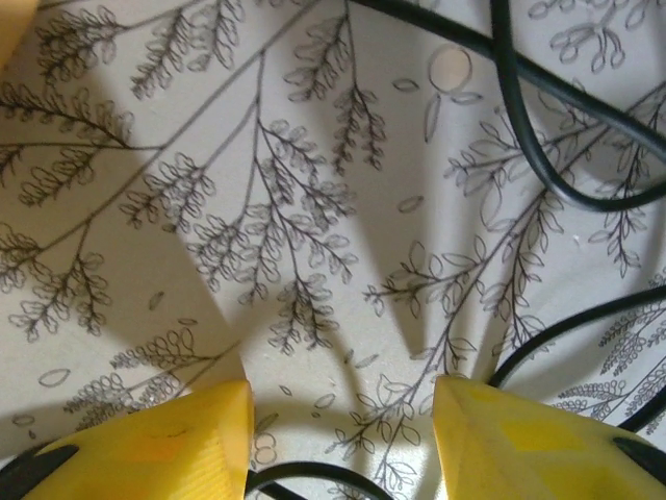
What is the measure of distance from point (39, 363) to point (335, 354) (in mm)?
65

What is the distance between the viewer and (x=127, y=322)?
0.286 feet

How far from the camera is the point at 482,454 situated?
0.210 ft

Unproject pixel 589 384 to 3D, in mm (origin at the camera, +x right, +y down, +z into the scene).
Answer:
(64, 34, 101)

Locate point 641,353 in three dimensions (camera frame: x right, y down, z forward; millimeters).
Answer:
(76, 26, 100)

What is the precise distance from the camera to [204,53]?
0.076m

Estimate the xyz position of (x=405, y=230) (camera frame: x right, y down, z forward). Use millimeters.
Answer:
(15, -4, 88)

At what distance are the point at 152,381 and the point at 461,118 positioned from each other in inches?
3.48

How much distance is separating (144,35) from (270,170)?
33 mm

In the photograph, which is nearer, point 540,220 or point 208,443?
point 208,443

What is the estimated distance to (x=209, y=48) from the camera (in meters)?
0.076

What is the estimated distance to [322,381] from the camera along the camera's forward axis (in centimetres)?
9.4

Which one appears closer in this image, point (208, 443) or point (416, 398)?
point (208, 443)

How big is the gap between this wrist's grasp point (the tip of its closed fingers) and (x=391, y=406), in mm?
13

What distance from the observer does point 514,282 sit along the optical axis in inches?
3.65

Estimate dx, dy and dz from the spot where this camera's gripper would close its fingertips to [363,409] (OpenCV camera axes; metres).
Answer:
(0.005, 0.004, 0.004)

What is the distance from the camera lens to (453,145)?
0.276 ft

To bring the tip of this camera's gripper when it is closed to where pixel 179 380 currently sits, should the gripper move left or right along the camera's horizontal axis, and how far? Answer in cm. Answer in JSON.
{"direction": "left", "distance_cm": 3.7}

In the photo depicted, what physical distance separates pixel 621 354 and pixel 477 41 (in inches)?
3.25

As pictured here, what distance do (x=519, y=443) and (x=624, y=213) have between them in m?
0.057

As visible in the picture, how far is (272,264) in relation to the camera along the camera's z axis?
0.087 meters

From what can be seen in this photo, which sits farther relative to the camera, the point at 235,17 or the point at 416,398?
the point at 416,398

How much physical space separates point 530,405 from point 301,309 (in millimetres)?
49

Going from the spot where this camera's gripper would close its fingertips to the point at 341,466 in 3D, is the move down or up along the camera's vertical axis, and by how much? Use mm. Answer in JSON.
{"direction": "down", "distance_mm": 19}

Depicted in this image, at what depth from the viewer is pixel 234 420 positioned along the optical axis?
0.260 ft
